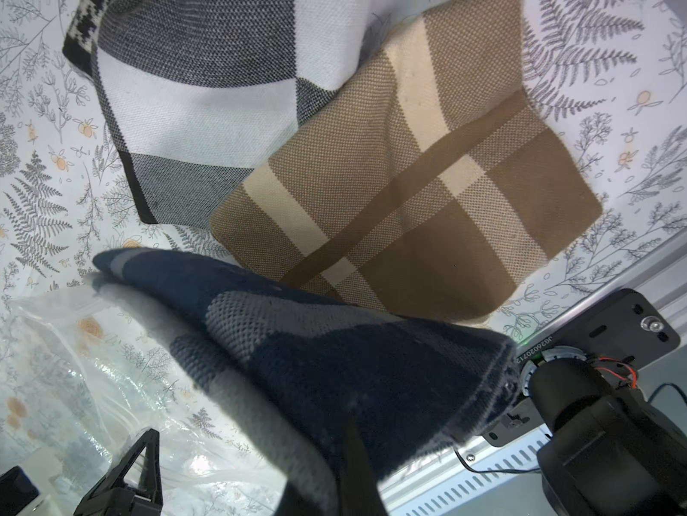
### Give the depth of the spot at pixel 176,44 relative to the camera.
19.0 centimeters.

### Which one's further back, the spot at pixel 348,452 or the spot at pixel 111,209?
The spot at pixel 111,209.

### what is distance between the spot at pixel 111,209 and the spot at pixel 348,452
40.1 centimeters.

